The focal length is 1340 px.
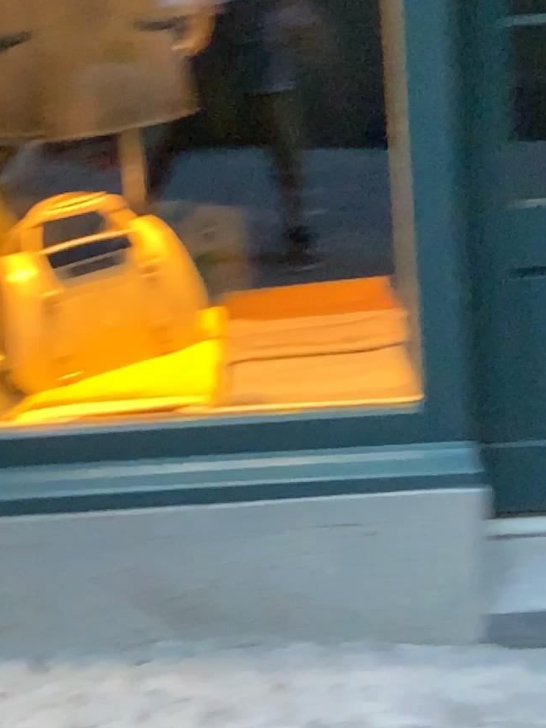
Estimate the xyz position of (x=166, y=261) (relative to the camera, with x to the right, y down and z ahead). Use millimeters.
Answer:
(-207, -198, 2611)

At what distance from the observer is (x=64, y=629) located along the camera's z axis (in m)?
2.29

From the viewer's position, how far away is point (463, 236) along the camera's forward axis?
7.89 feet

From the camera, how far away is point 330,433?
2.33 m

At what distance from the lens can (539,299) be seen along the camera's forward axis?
2459 mm

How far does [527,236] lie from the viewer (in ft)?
7.88

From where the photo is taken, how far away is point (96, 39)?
249 centimetres

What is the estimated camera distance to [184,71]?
249 cm

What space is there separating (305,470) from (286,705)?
0.36m

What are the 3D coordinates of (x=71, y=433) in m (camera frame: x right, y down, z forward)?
(-0.34, 0.12, 2.28)

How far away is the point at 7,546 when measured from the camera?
224 centimetres

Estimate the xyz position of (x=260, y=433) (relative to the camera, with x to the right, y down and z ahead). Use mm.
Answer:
(-21, 114, 2304)

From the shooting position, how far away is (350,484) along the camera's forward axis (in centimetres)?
225
